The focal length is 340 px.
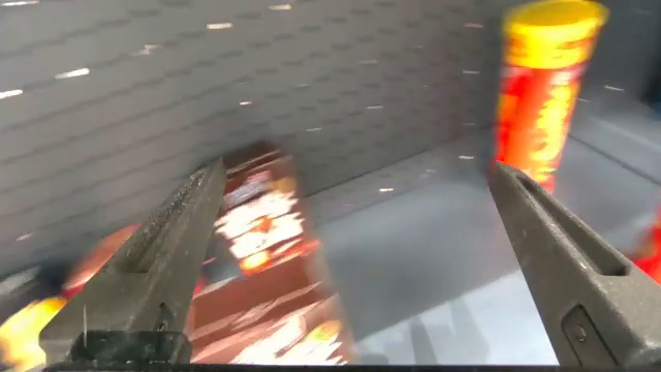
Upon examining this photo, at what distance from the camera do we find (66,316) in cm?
6.5

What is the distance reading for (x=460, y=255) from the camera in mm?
372

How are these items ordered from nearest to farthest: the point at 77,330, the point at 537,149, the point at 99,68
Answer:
1. the point at 77,330
2. the point at 99,68
3. the point at 537,149

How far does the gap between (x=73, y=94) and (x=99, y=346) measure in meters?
0.29

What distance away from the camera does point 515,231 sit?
10.6 centimetres

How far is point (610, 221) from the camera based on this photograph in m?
0.37

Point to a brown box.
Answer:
(262, 265)

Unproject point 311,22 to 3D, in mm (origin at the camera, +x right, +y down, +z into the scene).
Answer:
(-18, -150, 306)

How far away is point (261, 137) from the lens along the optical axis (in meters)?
0.35

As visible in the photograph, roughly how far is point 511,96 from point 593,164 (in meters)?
0.20

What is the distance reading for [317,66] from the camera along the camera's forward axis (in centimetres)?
33.1

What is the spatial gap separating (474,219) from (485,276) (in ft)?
0.26

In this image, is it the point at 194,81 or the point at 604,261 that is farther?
the point at 194,81

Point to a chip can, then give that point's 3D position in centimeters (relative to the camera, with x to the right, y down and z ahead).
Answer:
(542, 93), at (20.1, -9.1, 32.3)

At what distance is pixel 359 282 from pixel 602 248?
305 mm

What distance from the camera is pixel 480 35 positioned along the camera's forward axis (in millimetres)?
373

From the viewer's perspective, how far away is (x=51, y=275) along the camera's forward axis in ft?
1.13

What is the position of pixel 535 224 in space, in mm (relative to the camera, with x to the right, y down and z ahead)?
(57, 10, 94)

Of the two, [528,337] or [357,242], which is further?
[357,242]
